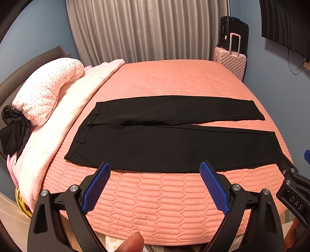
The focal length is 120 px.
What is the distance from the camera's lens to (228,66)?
115.0 cm

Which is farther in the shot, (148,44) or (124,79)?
(148,44)

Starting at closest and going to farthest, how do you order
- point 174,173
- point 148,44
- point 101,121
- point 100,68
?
point 174,173 → point 101,121 → point 100,68 → point 148,44

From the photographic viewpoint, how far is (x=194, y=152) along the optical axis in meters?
0.365

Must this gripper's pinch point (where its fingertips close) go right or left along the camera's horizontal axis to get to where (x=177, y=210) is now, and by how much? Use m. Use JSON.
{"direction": "right", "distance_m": 0.054}

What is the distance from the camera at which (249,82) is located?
104.3 cm

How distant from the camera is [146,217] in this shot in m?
0.241

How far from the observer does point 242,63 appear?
3.432ft

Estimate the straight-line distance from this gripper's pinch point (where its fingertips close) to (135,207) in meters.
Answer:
0.219

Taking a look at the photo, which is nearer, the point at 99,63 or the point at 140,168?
the point at 140,168

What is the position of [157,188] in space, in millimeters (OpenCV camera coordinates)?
(4, 157, 299)

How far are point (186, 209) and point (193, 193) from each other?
0.050 meters

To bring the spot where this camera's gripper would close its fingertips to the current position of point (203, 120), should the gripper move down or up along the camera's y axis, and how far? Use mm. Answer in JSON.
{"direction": "up", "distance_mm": 75}

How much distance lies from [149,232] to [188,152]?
0.862ft

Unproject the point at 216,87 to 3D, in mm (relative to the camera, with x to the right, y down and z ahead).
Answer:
(405, -279, 685)

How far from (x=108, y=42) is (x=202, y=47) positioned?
4.432 ft

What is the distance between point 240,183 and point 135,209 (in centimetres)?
31.4

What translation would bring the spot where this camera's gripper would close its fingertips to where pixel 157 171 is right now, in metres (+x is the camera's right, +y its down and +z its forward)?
(0.007, 0.085, 0.204)

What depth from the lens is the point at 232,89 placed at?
672 millimetres

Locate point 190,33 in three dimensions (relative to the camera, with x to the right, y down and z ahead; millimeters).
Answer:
(457, -1292, 1165)

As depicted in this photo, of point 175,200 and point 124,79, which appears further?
point 124,79

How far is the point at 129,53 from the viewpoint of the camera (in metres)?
1.469

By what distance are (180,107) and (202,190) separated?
37.9cm

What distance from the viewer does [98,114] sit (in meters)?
0.559

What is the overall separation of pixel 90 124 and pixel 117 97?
26.6 centimetres

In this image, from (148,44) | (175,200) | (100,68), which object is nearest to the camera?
(175,200)

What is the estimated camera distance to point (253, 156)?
12.59 inches
